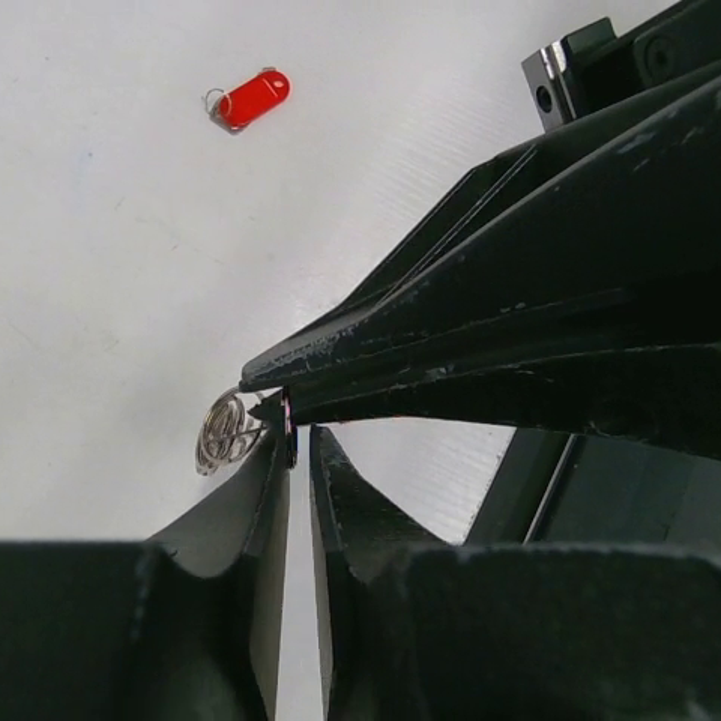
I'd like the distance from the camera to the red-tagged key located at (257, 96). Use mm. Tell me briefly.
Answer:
About 358 millimeters from the camera.
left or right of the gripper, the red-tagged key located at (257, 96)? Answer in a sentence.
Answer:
That's left.
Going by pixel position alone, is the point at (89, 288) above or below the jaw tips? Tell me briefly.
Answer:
In the shot, the point at (89, 288) is above the jaw tips.
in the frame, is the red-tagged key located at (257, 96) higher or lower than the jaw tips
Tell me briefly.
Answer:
The red-tagged key located at (257, 96) is higher in the frame.
